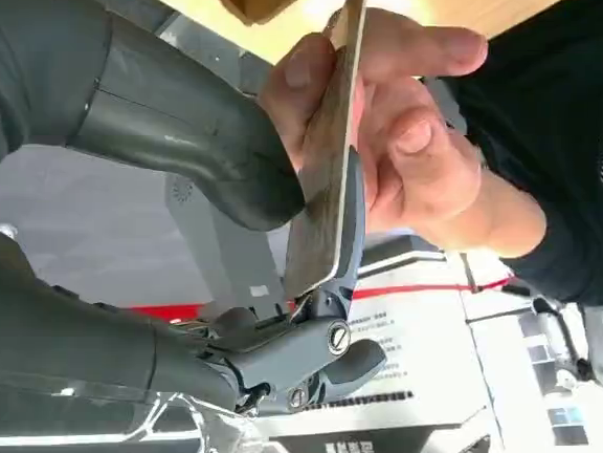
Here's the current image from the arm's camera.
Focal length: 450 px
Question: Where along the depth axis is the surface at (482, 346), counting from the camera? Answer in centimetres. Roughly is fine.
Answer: 567 centimetres.

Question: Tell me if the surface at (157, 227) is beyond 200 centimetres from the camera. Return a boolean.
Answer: True

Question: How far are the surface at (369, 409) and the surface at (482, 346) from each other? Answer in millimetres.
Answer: 1626 millimetres.

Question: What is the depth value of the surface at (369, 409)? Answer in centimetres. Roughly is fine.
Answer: 552 centimetres.

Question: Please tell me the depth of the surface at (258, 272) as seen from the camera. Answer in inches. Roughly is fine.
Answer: 50 inches.

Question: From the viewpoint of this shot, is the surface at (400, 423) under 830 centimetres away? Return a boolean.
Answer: True

